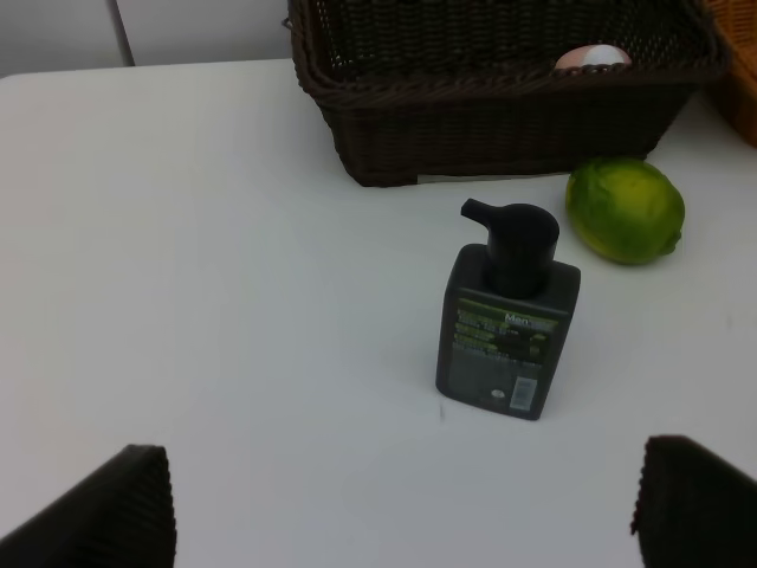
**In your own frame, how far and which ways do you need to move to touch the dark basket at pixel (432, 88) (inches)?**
1 inch to the right, 1 inch up and 14 inches forward

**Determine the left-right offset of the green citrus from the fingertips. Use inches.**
6 inches to the right

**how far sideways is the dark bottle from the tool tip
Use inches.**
2 inches to the right

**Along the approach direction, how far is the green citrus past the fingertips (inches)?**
13 inches

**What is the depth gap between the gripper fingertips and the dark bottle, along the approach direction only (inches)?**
8 inches

